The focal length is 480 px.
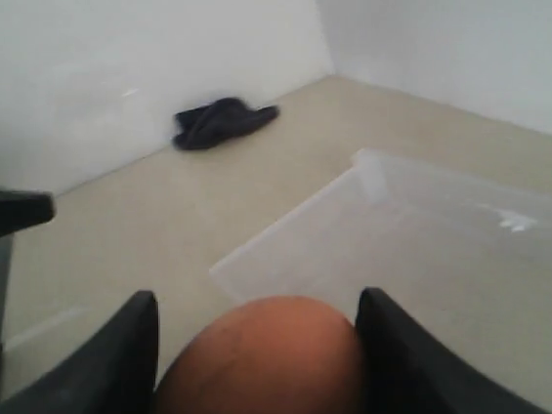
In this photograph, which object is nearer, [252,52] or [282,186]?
[282,186]

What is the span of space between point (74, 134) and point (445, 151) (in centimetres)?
60.0

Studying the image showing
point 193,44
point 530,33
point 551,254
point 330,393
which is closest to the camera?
point 330,393

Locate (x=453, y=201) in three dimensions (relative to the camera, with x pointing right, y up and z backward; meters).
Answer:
(0.193, 0.006, -0.532)

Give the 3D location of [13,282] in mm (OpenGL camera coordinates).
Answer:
(-356, -102, -649)

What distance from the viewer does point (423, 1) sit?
0.649m

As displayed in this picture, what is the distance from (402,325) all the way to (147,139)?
0.847 metres

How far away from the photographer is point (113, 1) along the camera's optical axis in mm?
755

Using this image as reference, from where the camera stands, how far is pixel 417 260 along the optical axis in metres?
0.482

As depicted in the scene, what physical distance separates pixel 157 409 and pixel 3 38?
78.1 cm

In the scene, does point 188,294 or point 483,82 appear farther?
point 483,82

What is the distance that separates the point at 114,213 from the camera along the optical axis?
74.9cm

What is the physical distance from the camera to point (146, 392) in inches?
4.04

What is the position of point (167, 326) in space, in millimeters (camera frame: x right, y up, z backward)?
(-111, -123, -495)

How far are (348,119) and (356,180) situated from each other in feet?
0.688

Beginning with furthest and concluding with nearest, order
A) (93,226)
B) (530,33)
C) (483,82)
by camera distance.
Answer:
(93,226)
(483,82)
(530,33)

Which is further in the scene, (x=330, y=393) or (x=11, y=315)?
(x=11, y=315)

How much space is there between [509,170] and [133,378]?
1.842 ft

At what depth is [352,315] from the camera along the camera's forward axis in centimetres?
43.9

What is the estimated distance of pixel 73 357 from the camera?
86mm

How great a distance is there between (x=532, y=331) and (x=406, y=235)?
0.162m

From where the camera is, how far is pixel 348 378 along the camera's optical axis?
9.6cm

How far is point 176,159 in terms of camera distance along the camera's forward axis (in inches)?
34.31
